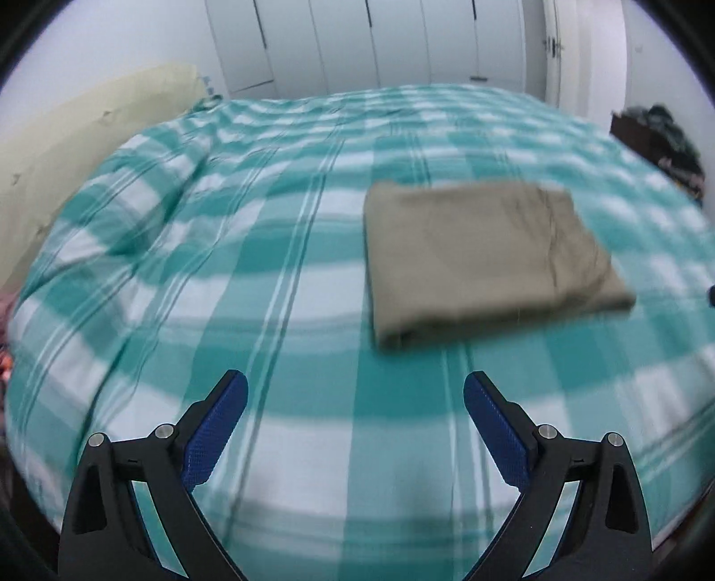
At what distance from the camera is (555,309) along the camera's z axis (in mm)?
201

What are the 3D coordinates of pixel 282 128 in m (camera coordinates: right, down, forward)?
(-0.242, -0.561, 0.785)

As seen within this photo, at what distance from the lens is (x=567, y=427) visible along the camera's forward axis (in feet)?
0.47

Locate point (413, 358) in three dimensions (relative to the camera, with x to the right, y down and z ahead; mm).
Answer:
(48, 51, 217)

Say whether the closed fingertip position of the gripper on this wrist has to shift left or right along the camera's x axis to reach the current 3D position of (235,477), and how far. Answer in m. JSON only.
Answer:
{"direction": "left", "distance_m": 0.090}

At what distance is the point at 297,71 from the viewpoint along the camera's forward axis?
1498 millimetres

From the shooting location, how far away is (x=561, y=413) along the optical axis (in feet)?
0.50

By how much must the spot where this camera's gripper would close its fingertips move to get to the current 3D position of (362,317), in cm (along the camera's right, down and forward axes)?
(0.8, -1.4, 12.5)

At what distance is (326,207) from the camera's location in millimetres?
383

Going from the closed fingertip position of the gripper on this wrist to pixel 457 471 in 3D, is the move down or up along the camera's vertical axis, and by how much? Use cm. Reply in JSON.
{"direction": "down", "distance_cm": 8.3}

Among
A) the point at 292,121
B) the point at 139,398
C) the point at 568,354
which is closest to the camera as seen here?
the point at 568,354

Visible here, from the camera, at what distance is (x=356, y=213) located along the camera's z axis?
36.2 centimetres

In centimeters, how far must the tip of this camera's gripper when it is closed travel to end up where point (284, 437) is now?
10.6

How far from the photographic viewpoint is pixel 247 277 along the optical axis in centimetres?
32.2

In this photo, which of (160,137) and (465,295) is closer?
(465,295)

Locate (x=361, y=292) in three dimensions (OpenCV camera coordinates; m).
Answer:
(0.008, -0.003, 0.275)

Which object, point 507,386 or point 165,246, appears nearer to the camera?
point 507,386

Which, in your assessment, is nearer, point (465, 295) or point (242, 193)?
point (465, 295)

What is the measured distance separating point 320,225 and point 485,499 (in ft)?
1.14

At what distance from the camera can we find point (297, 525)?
13.6 cm

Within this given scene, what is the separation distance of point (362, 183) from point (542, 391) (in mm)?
378

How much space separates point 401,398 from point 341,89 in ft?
6.99

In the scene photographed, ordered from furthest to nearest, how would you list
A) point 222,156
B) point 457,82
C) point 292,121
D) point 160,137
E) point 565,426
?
point 457,82, point 292,121, point 222,156, point 160,137, point 565,426

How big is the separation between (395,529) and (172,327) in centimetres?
31.2

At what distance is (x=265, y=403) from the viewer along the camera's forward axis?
20.8 centimetres

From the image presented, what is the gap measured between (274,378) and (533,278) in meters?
0.26

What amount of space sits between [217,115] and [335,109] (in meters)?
0.44
